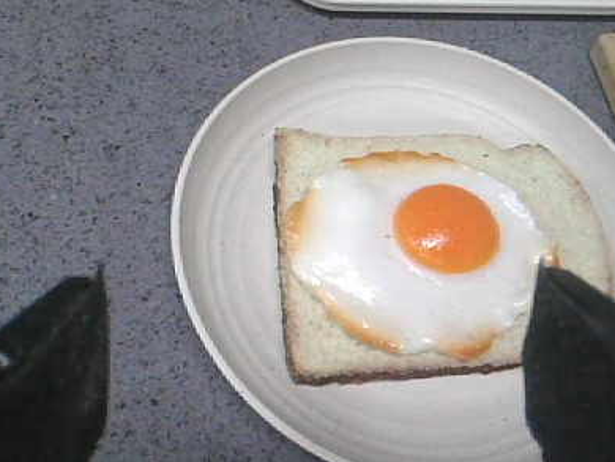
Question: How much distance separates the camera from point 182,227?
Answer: around 29.9 cm

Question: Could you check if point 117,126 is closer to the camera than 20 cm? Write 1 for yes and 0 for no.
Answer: 0

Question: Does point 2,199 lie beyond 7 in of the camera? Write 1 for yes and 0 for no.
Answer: 1

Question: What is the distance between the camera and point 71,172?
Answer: around 33.2 cm

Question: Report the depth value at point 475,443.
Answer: around 29.1 cm

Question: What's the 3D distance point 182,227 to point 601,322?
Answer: around 22.2 cm

